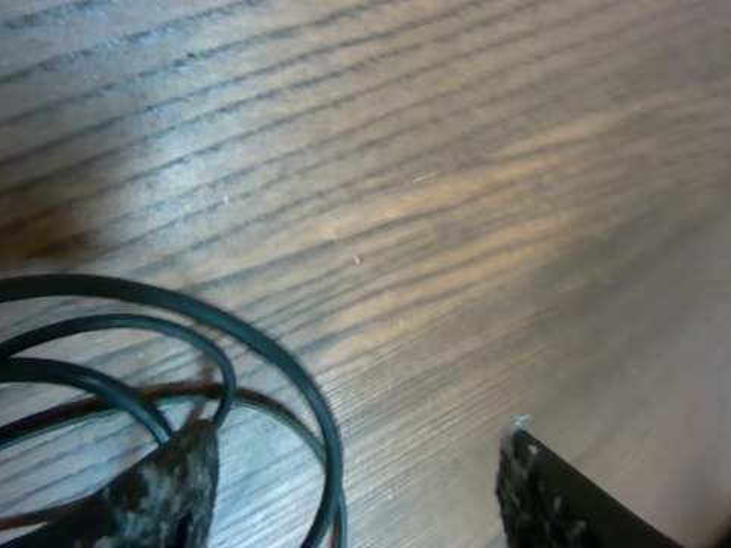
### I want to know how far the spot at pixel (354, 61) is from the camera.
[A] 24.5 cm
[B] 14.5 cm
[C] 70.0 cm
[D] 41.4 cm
[B]

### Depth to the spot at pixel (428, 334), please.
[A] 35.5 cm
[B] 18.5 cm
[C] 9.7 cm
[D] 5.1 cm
[B]

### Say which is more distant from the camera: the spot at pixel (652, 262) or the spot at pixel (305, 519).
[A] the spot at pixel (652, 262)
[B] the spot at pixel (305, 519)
[A]

